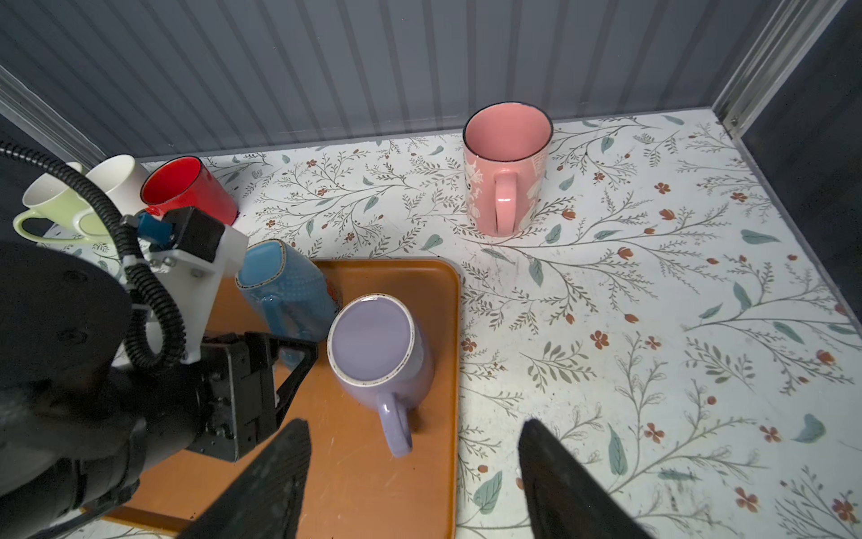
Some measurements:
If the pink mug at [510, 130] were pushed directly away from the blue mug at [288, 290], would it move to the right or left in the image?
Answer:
right
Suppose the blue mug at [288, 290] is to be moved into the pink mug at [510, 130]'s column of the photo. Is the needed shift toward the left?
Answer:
no
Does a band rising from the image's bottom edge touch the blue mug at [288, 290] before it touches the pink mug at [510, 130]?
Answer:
yes
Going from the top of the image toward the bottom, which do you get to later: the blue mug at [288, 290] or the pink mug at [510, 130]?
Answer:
the blue mug
